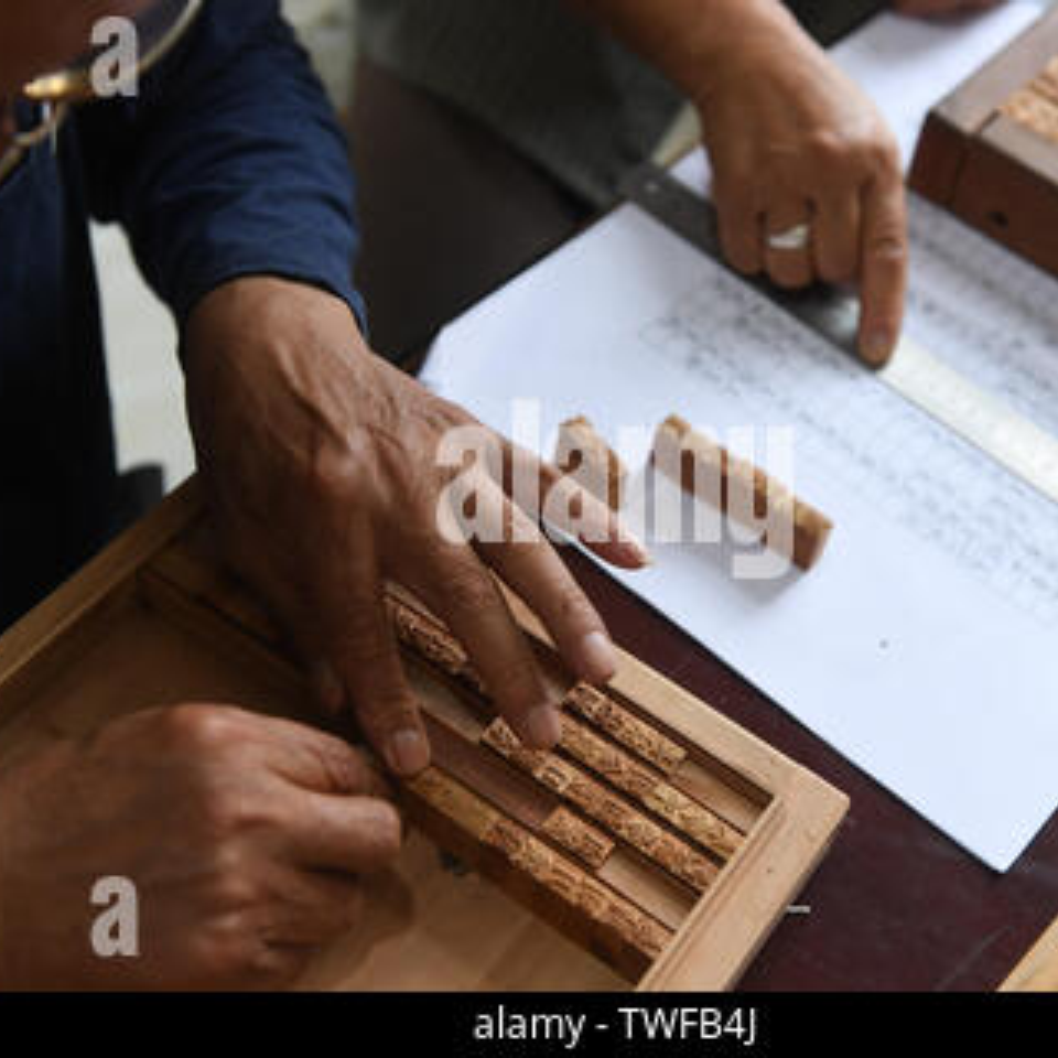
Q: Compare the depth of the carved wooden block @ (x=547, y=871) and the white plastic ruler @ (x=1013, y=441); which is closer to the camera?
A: The carved wooden block sits closer.
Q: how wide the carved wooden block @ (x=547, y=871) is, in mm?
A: 13 millimeters wide.
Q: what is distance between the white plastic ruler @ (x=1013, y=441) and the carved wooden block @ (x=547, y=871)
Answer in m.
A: They're about 0.267 meters apart.
